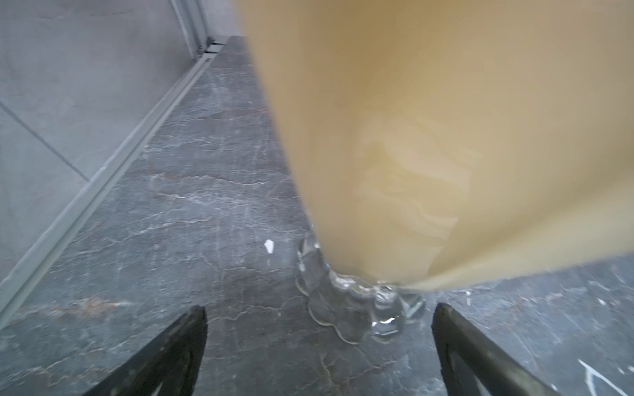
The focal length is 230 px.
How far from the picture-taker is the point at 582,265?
0.166 metres

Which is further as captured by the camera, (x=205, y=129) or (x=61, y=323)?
(x=205, y=129)

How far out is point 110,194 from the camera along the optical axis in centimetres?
20.0

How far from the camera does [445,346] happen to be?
8.8cm

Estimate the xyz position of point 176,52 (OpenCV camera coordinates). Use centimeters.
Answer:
(-21.7, -21.1, 35.0)

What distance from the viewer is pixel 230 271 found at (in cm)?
16.3

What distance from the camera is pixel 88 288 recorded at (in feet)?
0.513

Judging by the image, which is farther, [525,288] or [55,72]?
[55,72]

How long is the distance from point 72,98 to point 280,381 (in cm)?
31.6

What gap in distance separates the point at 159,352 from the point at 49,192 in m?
0.264

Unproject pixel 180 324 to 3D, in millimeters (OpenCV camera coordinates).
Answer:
(-48, 42, 83)

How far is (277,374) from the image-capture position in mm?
131

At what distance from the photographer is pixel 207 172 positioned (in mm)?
213

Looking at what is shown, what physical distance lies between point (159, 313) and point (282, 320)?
0.079m

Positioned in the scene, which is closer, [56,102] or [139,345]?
[139,345]

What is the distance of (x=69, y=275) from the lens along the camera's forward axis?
161 mm

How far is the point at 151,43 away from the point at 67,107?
0.142 meters
